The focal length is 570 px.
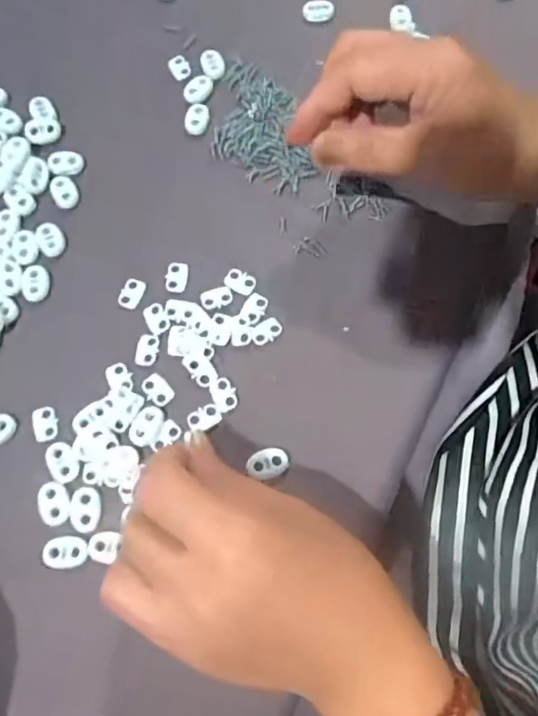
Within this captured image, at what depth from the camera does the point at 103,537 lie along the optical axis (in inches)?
11.43

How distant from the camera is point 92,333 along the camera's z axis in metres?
0.33

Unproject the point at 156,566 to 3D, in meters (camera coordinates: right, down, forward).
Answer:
(-0.045, 0.084, 0.229)

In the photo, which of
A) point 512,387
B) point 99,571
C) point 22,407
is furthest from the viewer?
point 512,387

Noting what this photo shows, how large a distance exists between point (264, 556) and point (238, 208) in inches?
8.75

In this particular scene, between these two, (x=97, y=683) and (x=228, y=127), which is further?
(x=228, y=127)

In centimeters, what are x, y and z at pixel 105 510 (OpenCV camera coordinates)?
(-8.5, 7.9, 29.6)

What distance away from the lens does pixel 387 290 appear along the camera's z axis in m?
0.34

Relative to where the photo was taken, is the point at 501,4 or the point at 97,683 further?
the point at 501,4

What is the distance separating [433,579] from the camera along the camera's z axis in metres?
0.36

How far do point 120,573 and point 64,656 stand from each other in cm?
7.4

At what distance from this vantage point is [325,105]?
28.1 cm

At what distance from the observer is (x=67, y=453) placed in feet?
1.00

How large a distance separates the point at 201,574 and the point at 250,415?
4.30 inches

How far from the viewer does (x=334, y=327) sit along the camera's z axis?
0.33 metres

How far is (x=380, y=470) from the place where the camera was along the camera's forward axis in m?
0.31

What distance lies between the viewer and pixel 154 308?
0.33 meters

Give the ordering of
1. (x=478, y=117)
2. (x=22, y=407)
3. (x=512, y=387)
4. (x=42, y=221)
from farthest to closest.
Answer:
(x=512, y=387) → (x=42, y=221) → (x=22, y=407) → (x=478, y=117)

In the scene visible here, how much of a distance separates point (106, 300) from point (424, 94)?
203 millimetres

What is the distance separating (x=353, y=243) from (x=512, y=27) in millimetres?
239

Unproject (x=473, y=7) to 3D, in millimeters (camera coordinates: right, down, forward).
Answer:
(153, -262, 421)

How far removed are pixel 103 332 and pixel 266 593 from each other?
17.9cm
